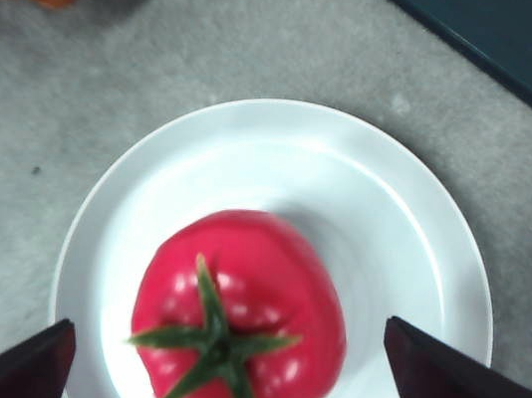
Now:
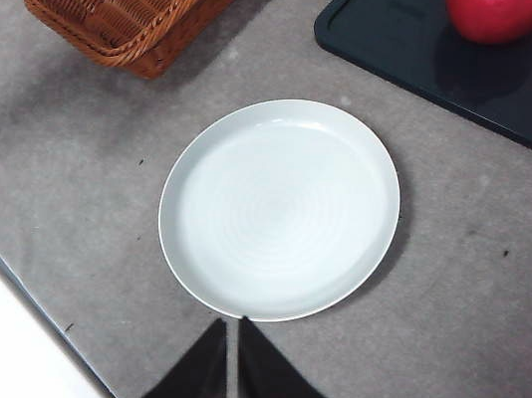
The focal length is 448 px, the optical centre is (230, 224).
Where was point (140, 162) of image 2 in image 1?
[35, 171]
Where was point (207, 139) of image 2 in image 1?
[144, 156]
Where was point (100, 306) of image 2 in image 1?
out of view
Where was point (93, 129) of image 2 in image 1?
out of view
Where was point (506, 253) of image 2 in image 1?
out of view
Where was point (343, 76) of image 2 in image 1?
[400, 49]
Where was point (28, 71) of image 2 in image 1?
out of view
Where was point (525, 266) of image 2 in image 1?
out of view
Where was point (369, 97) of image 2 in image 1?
[445, 101]
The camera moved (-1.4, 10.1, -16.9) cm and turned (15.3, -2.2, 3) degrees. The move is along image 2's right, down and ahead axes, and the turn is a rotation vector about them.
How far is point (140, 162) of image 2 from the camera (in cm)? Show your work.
Same point in image 1: (35, 171)
Lens distortion: small
With the camera's turn undone = (35, 171) rotated by (-15.3, 2.2, -3) degrees = (55, 301)
Shift in y = 301 - 162 = 139 px
Pixels from centre = 301 - 224 = 77 px
Depth = (focal length * move down - pixels from centre * move ahead) / shift = (448 * 10.1 - 77 * (-16.9)) / 139 = (4524.8 - (-1301.3)) / 139 = 5826.1 / 139 = 41.9 cm
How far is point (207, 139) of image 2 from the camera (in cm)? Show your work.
Same point in image 1: (144, 156)
Lens distortion: small
With the camera's turn undone = (144, 156) rotated by (-15.3, 2.2, -3) degrees = (162, 281)
Shift in y = 281 - 139 = 142 px
Pixels from centre = 281 - 224 = 57 px
Depth = (focal length * move down - pixels from centre * move ahead) / shift = (448 * 10.1 - 57 * (-16.9)) / 142 = (4524.8 - (-963.3)) / 142 = 5488.1 / 142 = 38.6 cm
